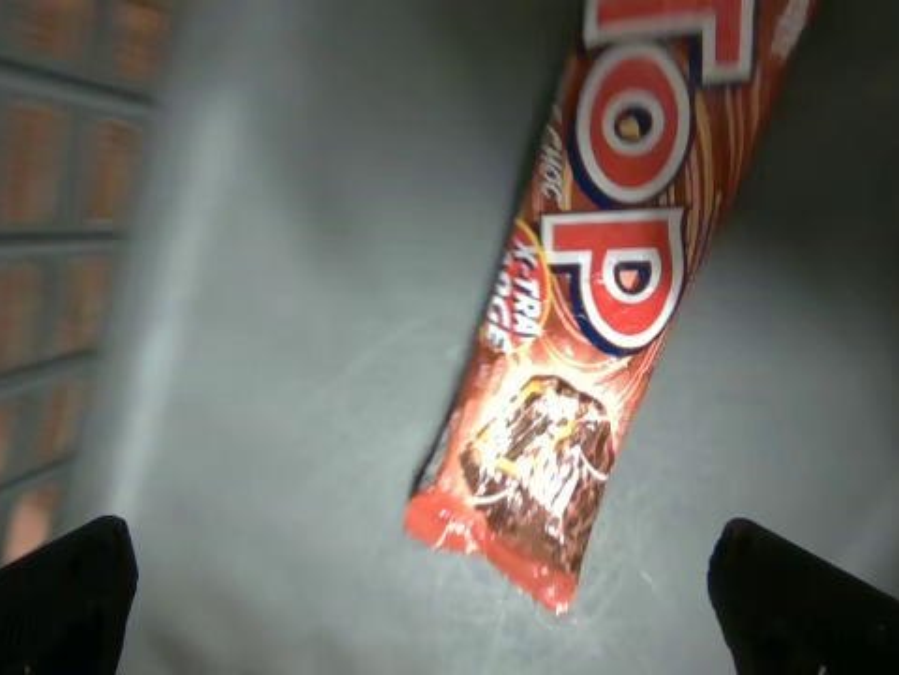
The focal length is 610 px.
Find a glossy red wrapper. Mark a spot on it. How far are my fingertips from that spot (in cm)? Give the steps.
Where the fingertips would meet: at (410, 553), depth ≈ 9.5 cm
Glossy red wrapper: at (671, 74), depth ≈ 12.8 cm
Ahead = object depth − fingertip depth = 12.8 − 9.5 = 3.3 cm
Right of the fingertips ≈ 5.5 cm
Down from the fingertips ≈ -9.0 cm
Distance = √(ahead² + right² + down²) = √(3.3² + 5.5² + (-9.0)²) = 11.1 cm
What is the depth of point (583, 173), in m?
0.137
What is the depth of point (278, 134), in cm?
16.2
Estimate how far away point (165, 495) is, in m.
0.197
